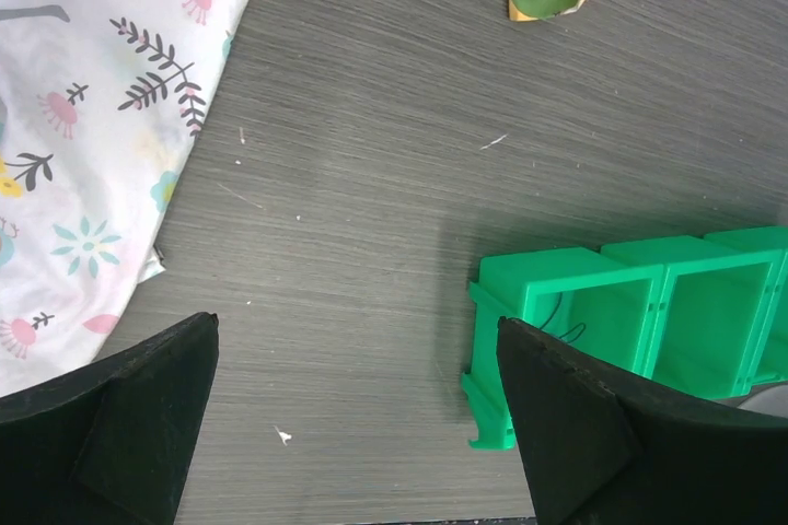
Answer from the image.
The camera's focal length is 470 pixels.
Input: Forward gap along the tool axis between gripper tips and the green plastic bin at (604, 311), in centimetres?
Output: 14.5 centimetres forward.
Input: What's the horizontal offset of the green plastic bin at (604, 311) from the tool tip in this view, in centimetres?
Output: Approximately 20.7 centimetres to the right.
